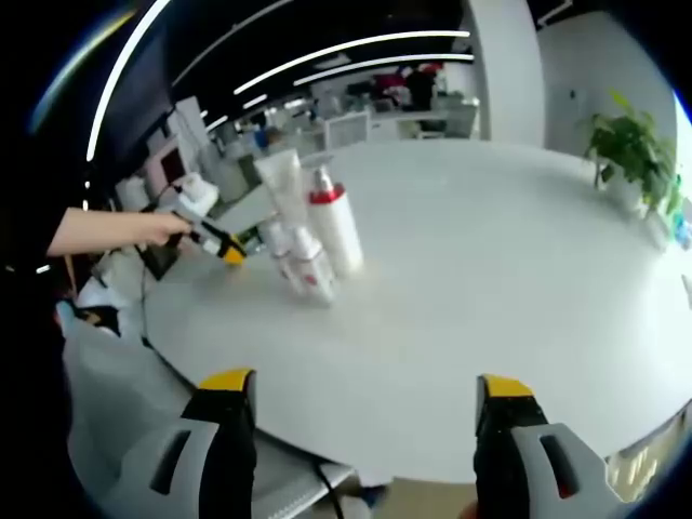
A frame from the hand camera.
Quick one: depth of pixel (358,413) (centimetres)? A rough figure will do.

Around 19 centimetres.

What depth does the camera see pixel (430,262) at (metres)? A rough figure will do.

Somewhere near 0.32 metres.

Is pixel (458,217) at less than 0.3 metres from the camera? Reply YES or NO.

NO

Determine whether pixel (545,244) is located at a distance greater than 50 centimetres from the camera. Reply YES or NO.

NO

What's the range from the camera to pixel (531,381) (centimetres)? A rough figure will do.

16 centimetres.

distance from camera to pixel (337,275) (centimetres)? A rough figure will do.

Somewhere near 33 centimetres.

